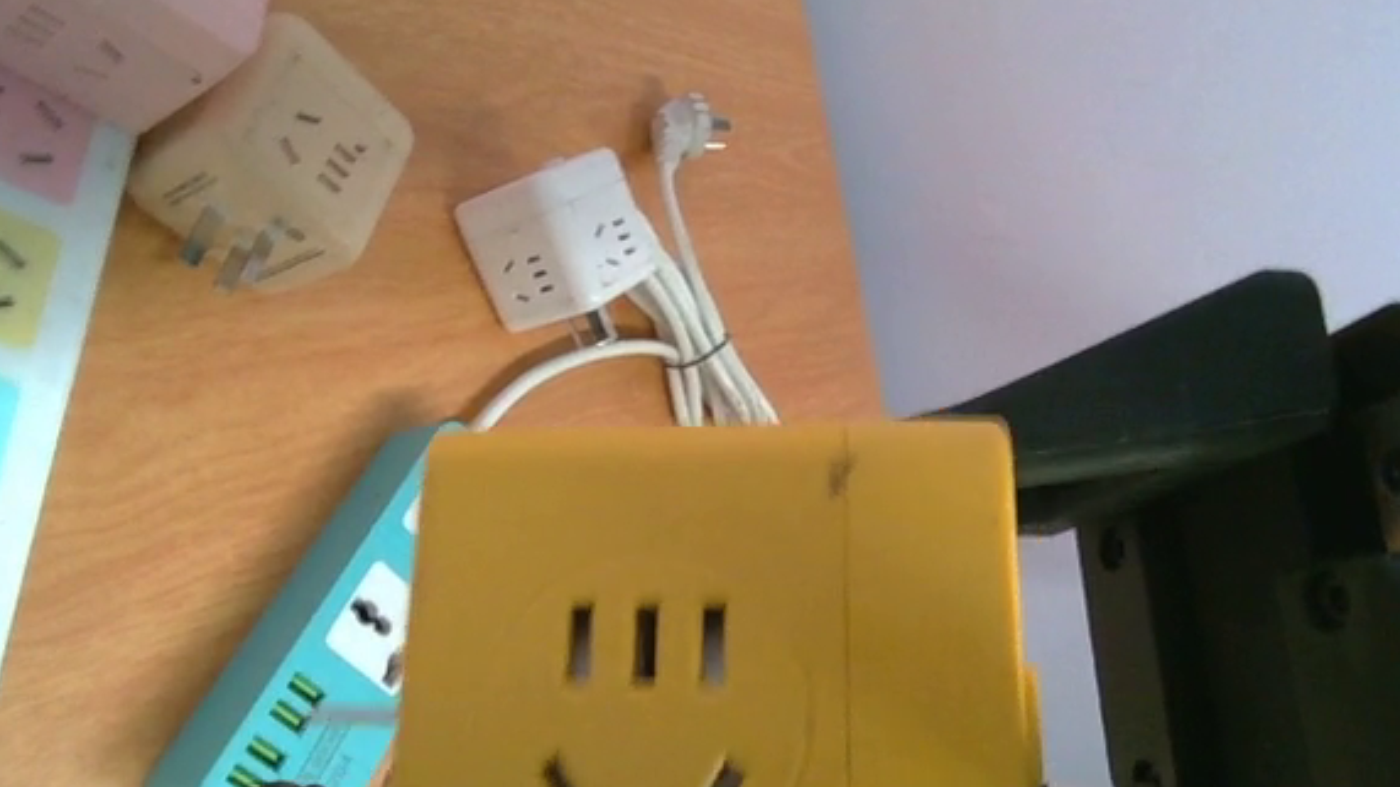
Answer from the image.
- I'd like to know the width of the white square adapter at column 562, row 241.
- 72 mm or so.
